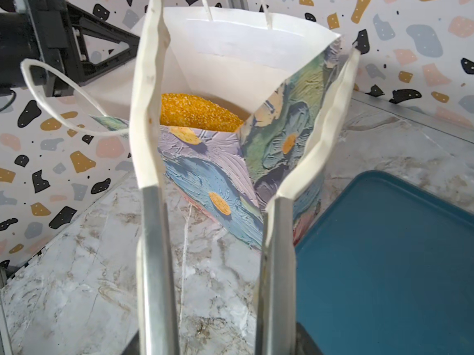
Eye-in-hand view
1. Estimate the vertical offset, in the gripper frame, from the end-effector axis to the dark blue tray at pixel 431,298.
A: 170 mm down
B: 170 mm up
A
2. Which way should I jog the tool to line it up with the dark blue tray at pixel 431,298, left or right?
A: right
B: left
A
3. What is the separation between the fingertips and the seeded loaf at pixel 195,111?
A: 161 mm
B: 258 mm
B
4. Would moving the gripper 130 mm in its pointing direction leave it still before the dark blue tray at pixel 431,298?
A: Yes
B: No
A
